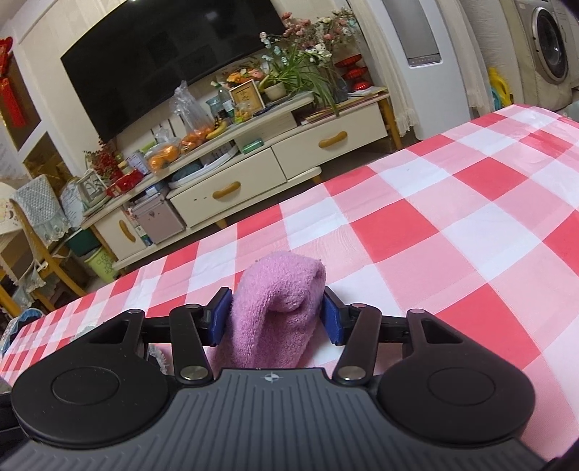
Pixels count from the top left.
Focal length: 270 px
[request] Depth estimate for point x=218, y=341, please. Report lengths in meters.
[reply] 0.107 meters, roughly.
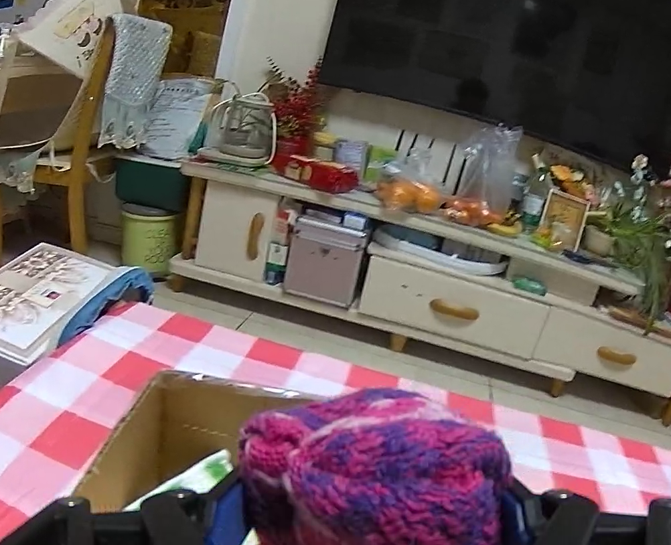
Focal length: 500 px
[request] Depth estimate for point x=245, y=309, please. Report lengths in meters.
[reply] 1.483 meters, roughly.
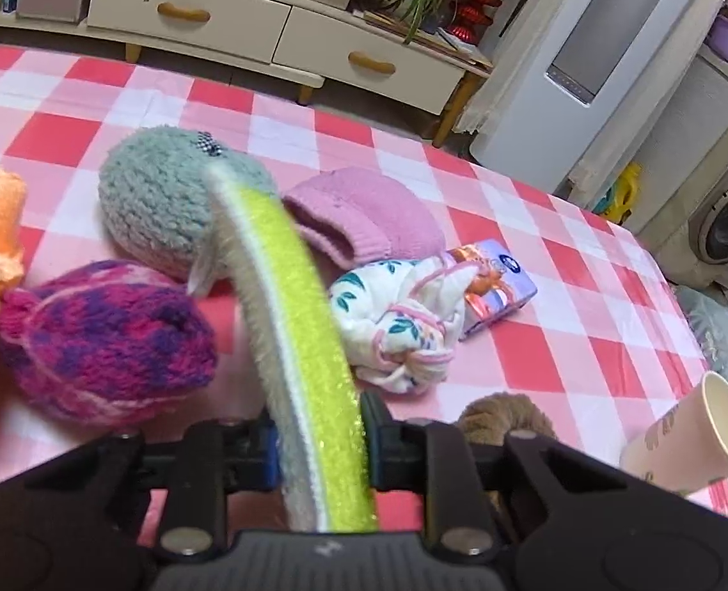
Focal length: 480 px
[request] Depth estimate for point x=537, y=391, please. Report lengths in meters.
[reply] 0.283 meters, roughly.
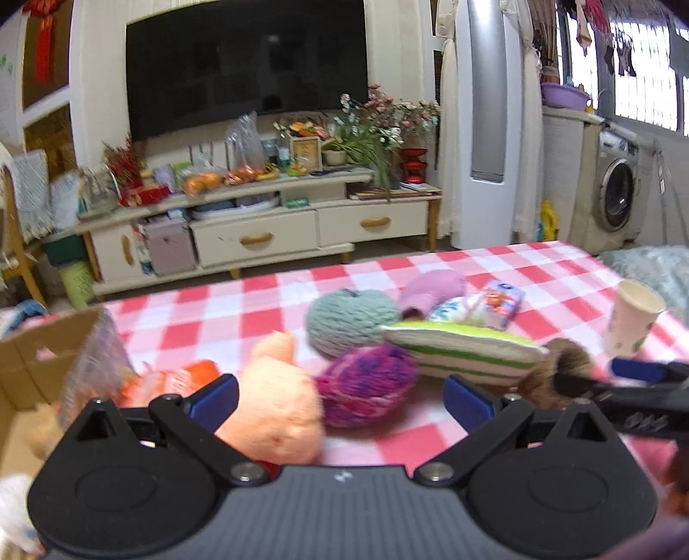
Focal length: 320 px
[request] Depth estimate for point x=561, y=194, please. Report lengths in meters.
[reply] 1.484 meters, roughly.
